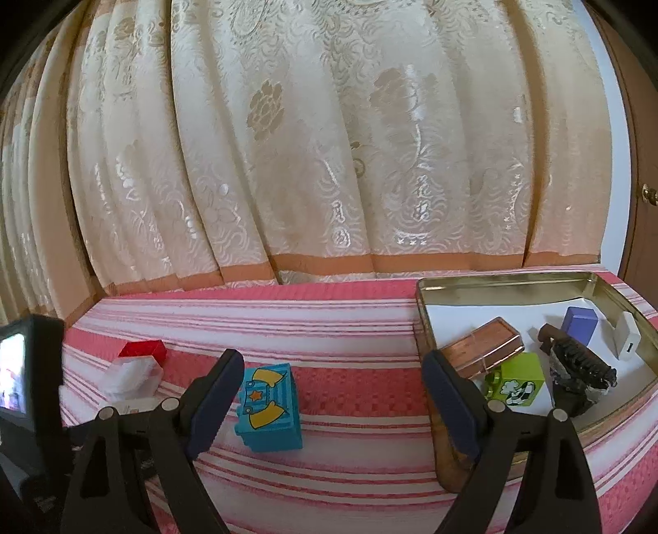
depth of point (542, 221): 29.8 cm
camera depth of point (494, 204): 31.4 cm
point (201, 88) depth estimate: 23.3 cm
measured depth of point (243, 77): 26.9 cm
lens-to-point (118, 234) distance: 35.9 cm
